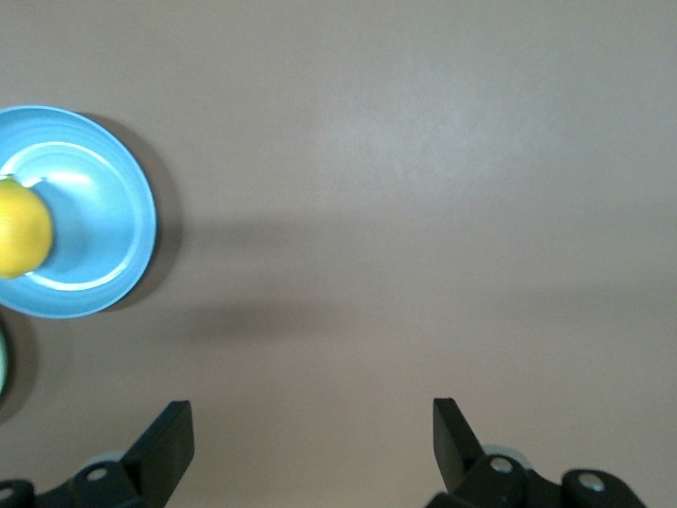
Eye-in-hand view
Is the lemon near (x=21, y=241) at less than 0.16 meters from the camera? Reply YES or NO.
NO
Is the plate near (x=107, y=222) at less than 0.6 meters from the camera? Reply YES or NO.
YES
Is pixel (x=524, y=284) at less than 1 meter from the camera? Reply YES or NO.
YES
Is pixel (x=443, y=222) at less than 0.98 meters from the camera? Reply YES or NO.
YES
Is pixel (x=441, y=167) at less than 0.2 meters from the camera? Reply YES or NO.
NO
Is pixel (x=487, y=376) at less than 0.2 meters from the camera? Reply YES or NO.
NO
